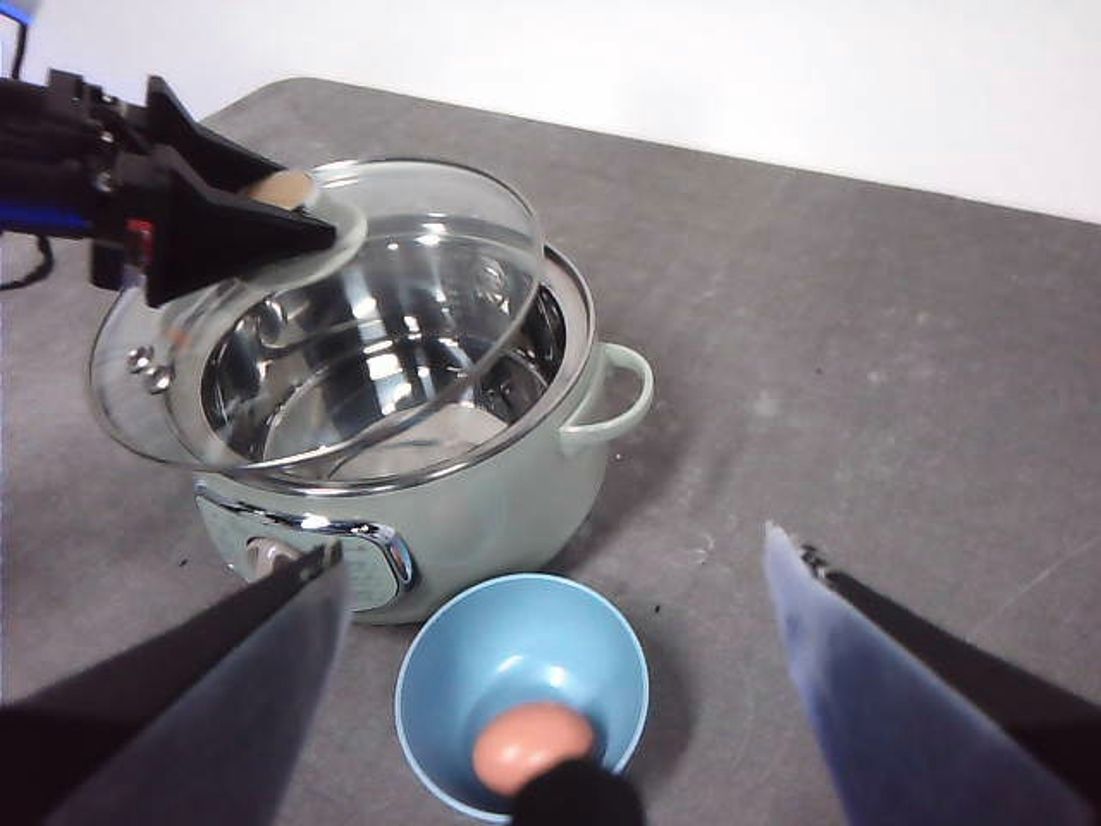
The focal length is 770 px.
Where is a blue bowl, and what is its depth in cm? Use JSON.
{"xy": [449, 706], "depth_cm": 39.9}
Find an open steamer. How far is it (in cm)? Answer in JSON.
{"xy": [501, 484], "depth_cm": 38.0}
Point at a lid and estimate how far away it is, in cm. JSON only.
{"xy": [329, 310], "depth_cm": 49.1}
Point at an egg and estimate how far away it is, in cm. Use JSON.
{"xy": [525, 745], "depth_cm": 36.7}
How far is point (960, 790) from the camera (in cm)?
8.4
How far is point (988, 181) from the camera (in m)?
0.705
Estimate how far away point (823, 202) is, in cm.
74.0
